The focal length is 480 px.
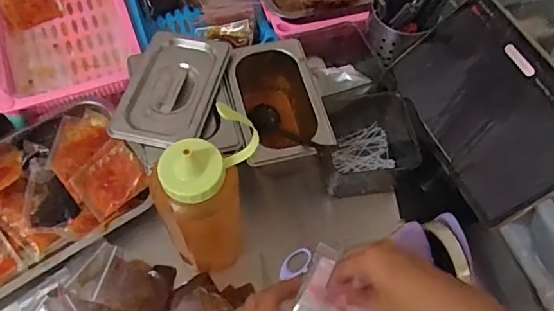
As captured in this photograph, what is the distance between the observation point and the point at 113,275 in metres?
0.56

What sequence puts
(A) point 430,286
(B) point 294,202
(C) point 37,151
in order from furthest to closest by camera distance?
(B) point 294,202
(C) point 37,151
(A) point 430,286

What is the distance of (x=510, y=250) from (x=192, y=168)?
44.1cm

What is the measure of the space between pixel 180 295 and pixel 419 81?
506mm

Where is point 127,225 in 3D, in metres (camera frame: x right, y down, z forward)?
(-0.187, 0.087, 0.596)

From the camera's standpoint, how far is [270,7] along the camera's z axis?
72.5 cm

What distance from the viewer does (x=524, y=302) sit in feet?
1.97

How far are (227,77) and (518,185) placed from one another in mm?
451

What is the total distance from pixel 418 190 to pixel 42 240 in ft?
1.62

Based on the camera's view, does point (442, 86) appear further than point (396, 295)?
Yes

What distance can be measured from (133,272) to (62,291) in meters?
0.08

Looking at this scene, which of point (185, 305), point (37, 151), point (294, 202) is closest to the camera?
point (185, 305)

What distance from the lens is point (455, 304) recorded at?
0.38 m

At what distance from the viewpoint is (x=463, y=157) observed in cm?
77.0

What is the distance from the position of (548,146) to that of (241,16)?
459mm

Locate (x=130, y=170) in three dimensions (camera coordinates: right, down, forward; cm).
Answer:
(-18.6, 1.9, 60.9)

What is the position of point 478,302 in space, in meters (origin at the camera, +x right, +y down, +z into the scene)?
(0.160, 0.117, 0.380)

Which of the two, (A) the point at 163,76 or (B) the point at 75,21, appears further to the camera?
(B) the point at 75,21

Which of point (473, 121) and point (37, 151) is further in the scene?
point (473, 121)

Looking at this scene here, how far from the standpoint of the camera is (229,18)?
69.5 centimetres

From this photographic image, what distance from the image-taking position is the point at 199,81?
1.942 ft

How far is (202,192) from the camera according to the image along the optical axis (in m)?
0.41

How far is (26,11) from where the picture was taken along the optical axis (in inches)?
28.57
